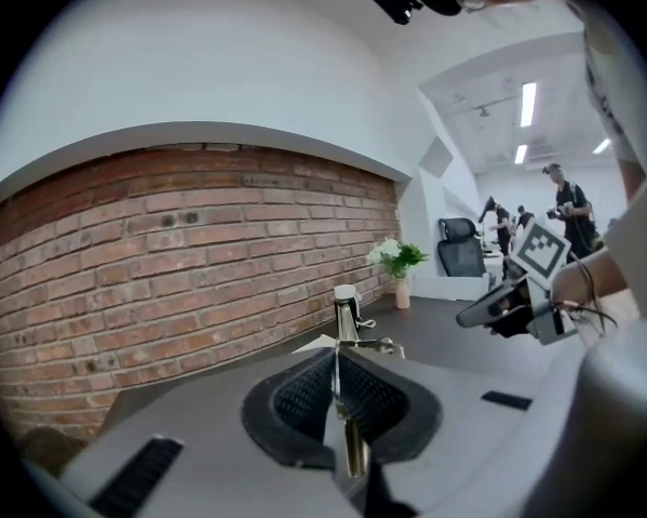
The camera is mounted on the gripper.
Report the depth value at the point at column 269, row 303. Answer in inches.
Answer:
20.1 inches
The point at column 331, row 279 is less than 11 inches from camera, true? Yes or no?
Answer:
no
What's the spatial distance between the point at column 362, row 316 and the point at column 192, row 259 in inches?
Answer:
24.3 inches
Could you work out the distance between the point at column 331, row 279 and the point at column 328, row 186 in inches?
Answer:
15.6 inches
